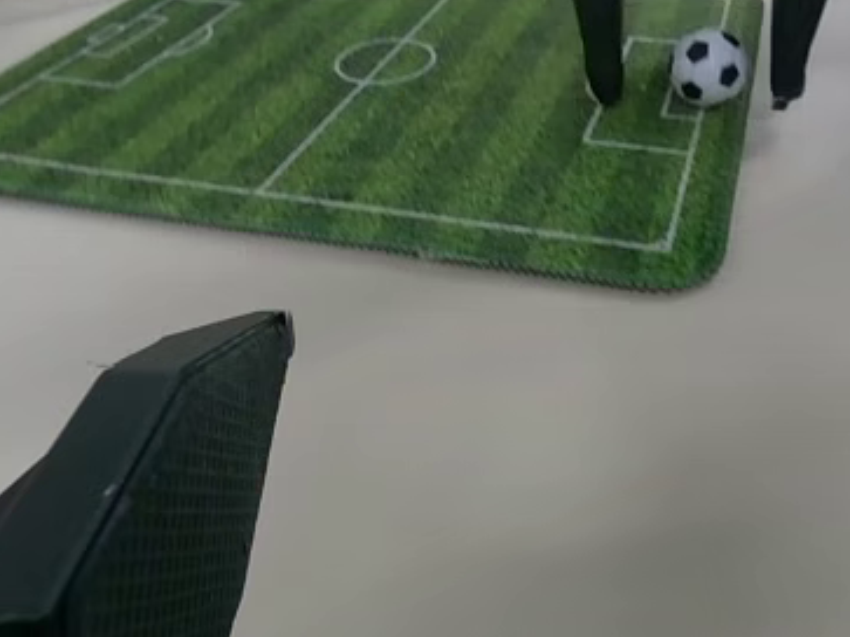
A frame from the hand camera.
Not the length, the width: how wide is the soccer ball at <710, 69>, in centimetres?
2.2 cm
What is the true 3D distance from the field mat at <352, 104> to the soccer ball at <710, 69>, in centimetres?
10.4 cm
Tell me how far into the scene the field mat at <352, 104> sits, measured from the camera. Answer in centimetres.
27.3 cm
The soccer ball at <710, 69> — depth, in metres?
0.262 m
